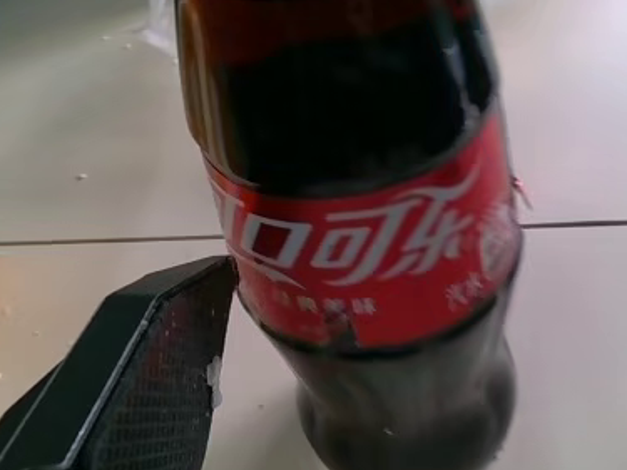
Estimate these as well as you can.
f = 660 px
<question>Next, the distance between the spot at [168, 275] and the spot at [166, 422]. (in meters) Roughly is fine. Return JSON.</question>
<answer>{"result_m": 0.02}</answer>
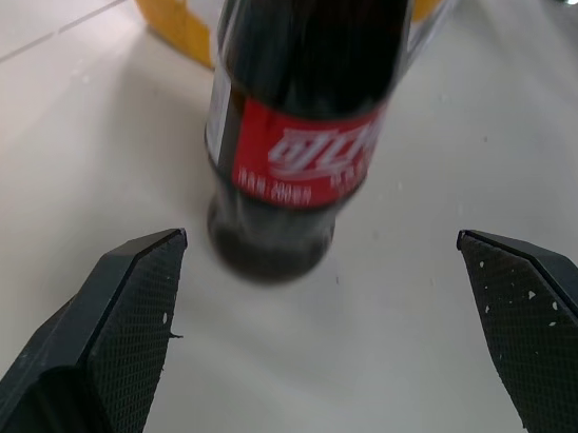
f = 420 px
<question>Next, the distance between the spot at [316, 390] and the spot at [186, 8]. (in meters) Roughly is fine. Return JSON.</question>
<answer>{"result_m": 0.19}</answer>
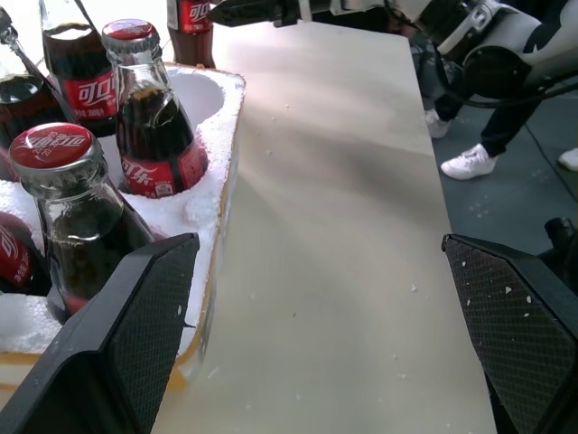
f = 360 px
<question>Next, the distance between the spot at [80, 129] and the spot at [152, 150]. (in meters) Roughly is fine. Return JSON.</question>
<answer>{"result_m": 0.08}</answer>
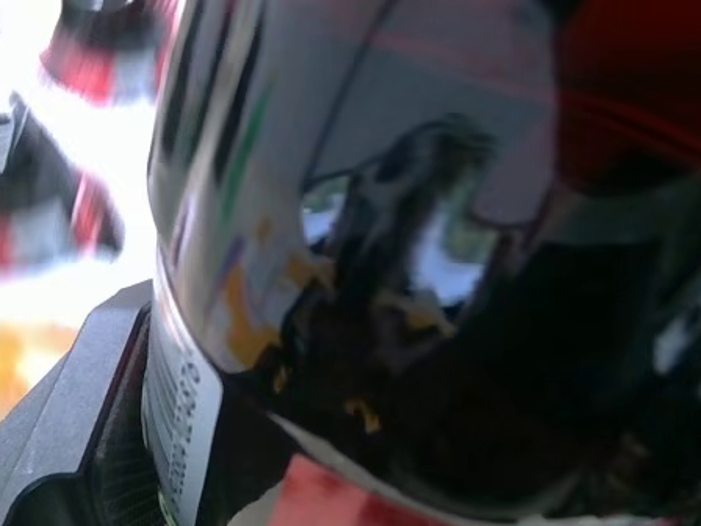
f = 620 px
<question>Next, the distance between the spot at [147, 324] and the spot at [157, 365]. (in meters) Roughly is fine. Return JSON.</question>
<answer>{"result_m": 0.01}</answer>
